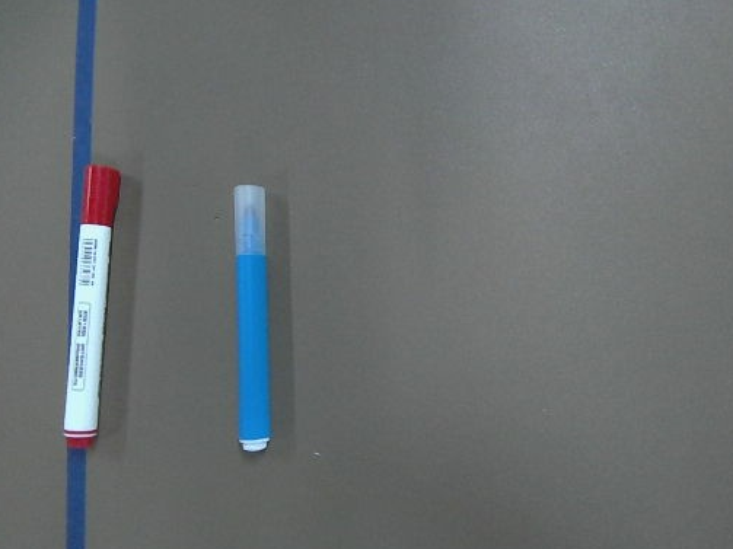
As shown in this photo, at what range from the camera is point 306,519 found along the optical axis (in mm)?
339

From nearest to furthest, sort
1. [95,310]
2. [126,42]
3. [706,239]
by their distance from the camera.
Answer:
[706,239] → [95,310] → [126,42]

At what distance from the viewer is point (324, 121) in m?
0.36

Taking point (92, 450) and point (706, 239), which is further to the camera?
point (92, 450)

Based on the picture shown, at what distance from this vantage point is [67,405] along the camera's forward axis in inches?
13.66

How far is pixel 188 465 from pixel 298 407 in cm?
6.5

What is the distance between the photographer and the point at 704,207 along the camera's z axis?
327 millimetres

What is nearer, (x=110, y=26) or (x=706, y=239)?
(x=706, y=239)

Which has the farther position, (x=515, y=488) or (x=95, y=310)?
(x=95, y=310)

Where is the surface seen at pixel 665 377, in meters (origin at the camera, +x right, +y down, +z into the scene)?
(0.147, 0.051, 0.323)

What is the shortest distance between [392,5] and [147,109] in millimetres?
141

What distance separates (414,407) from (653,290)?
133mm

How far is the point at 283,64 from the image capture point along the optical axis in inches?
14.22

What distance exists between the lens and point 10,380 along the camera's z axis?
366 millimetres

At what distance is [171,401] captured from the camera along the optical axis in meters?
0.35

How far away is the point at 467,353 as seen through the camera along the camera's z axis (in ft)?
1.10

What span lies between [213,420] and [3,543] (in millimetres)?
130

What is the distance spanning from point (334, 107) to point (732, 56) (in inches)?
7.99

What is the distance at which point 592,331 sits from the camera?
1.080ft

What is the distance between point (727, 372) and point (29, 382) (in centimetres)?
35.9

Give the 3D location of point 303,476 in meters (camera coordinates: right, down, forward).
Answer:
(-0.032, 0.103, 0.341)

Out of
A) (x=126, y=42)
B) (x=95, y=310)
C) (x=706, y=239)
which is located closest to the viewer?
(x=706, y=239)

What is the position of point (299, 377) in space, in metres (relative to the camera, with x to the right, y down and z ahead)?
(-0.034, 0.053, 0.346)
